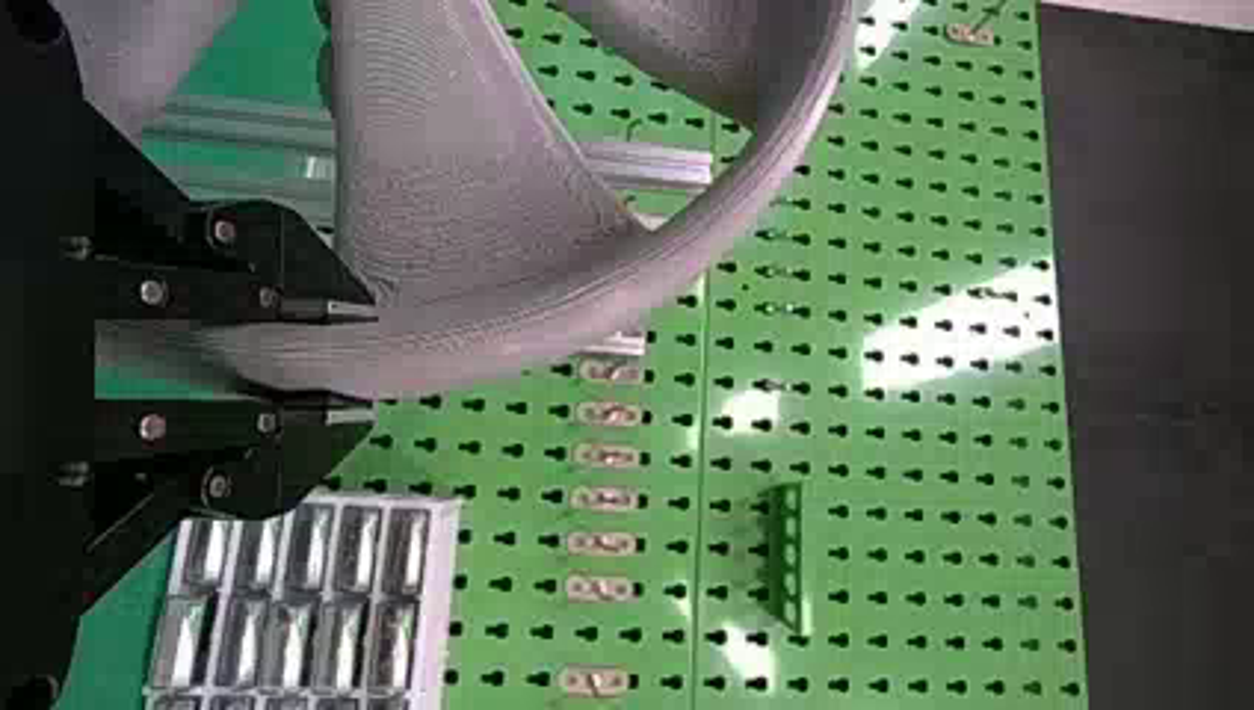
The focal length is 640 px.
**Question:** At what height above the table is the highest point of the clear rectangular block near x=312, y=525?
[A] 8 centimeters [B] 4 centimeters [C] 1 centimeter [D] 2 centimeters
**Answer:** [A]

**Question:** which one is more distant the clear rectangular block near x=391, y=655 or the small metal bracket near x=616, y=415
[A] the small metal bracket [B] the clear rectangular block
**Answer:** [A]

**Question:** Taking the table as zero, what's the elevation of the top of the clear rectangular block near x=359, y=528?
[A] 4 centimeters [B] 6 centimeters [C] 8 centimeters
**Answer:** [C]

